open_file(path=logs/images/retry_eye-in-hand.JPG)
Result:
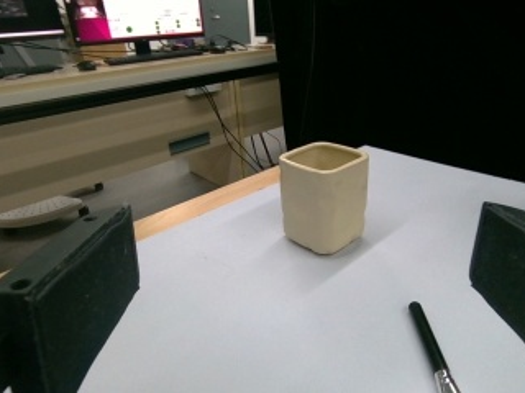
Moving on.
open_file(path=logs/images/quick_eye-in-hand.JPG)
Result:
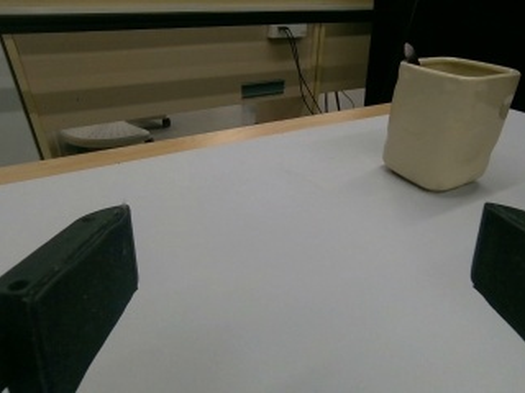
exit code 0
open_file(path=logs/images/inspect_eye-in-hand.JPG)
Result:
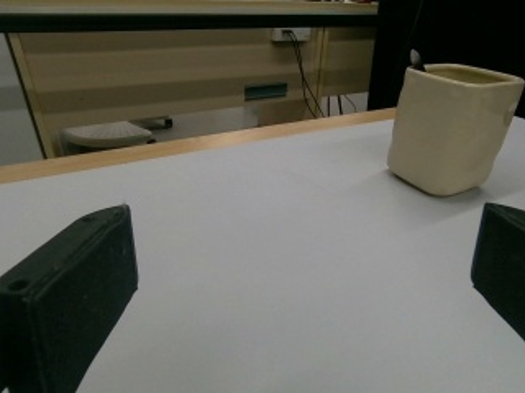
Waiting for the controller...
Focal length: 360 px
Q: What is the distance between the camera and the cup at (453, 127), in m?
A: Maybe 0.299 meters.
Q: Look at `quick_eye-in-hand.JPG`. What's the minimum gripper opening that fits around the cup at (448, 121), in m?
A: 0.099 meters wide.
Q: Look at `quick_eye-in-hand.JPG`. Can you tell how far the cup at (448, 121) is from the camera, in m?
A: The depth is 0.296 meters.
